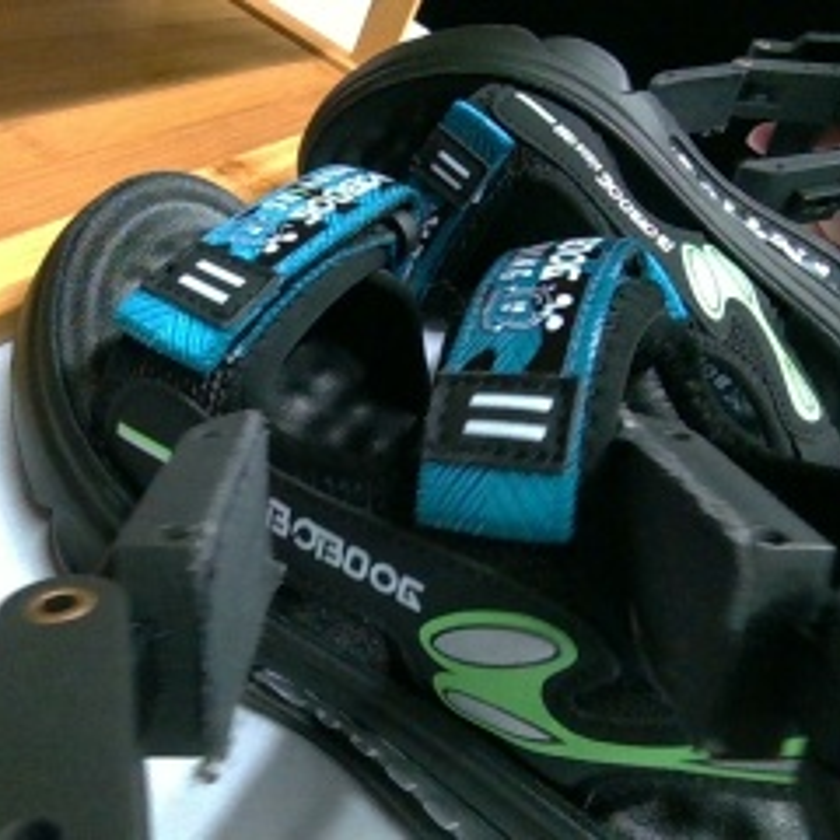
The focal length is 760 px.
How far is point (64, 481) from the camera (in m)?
0.135
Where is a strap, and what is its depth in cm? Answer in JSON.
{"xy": [554, 323], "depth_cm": 11.1}
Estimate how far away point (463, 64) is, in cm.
19.7
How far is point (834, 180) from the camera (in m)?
0.254
